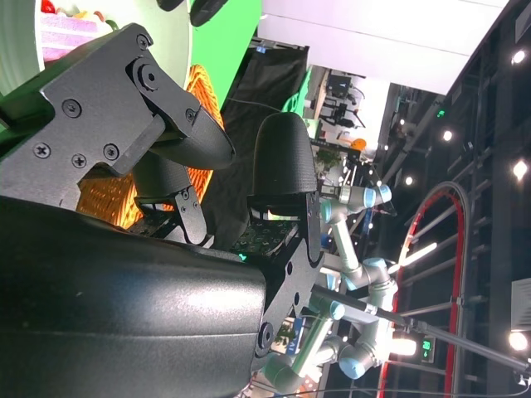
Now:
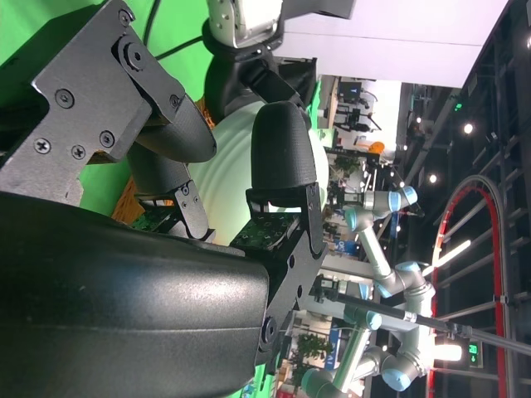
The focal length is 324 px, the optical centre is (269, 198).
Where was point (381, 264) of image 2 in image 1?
[350, 258]
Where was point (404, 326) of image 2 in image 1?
[365, 318]
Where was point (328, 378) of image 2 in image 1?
[287, 363]
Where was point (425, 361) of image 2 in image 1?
[380, 353]
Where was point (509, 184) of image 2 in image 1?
[478, 193]
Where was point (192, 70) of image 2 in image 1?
hidden
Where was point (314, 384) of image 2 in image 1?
[273, 367]
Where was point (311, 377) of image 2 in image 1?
[271, 361]
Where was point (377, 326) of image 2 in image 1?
[340, 316]
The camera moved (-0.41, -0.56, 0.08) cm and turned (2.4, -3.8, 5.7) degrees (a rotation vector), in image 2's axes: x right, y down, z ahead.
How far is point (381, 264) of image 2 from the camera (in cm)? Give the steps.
Match in image 1: (350, 258)
Lens distortion: small
Without the rotation = (350, 258) rotated by (-2.4, 3.8, -5.7) degrees = (380, 264)
Shift in x = 380 - 381 = -1 px, too small to triangulate
Depth by eye: about 153.9 cm
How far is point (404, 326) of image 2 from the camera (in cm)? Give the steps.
Match in image 1: (365, 318)
Lens distortion: small
Without the rotation = (365, 318) rotated by (-2.4, 3.8, -5.7) degrees = (403, 325)
Shift in x = 403 - 404 = -1 px, too small to triangulate
Depth by eye: about 164.2 cm
